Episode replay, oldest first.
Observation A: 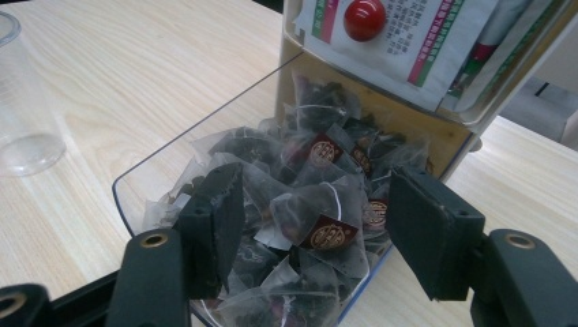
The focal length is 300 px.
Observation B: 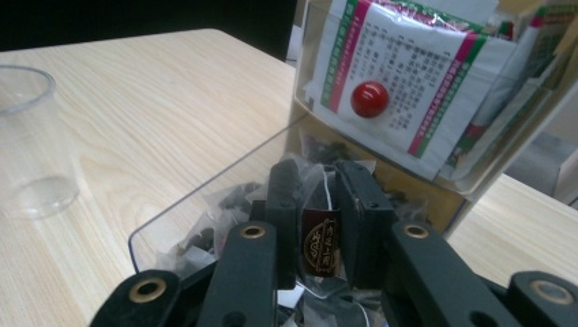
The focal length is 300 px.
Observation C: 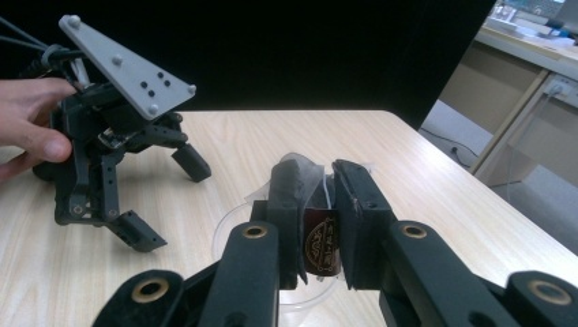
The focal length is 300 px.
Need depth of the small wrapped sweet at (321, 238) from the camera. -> 3.5 in
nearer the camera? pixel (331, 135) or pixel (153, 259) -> Pixel (153, 259)
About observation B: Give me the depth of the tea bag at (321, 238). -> 3.5 in
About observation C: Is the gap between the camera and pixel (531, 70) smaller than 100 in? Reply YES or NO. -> YES
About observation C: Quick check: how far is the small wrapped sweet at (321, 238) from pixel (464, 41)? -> 53.0 in
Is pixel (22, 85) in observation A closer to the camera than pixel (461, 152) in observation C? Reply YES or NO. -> YES
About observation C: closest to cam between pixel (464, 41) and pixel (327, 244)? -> Pixel (327, 244)
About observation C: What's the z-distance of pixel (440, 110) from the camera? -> 86.9 in
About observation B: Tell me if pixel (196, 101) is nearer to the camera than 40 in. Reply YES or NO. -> YES
